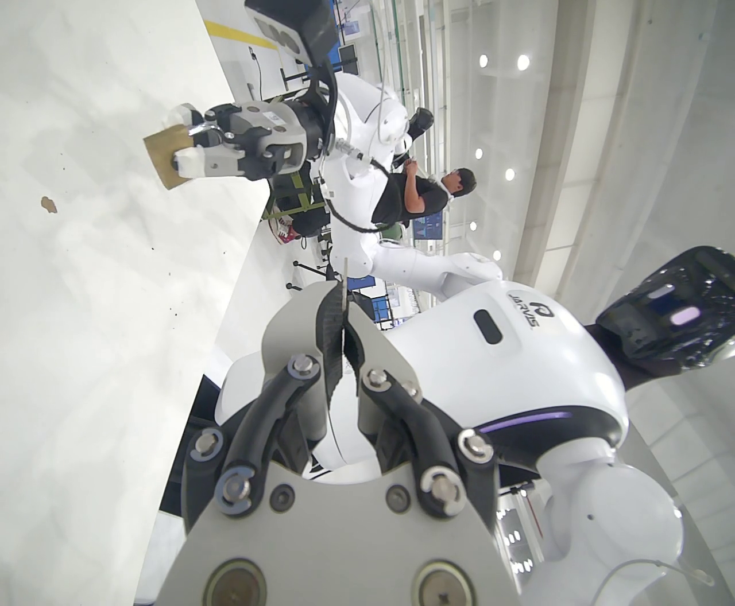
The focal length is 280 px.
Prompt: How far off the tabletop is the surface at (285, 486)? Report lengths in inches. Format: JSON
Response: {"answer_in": 8.7}

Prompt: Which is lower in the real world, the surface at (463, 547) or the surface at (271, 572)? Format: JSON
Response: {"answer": "surface at (271, 572)"}

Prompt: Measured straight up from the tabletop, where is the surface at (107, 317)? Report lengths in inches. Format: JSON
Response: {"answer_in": 0.0}

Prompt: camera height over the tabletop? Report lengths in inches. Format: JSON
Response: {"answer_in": 9.8}

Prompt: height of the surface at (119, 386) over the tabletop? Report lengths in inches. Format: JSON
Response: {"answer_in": 0.0}

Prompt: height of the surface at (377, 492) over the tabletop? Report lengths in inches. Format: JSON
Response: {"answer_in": 9.5}

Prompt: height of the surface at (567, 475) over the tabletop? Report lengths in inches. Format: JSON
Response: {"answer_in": 17.3}

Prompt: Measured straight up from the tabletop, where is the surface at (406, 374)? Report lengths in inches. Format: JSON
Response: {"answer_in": 10.0}

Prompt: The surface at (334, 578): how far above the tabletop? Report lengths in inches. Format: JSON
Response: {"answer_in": 9.2}

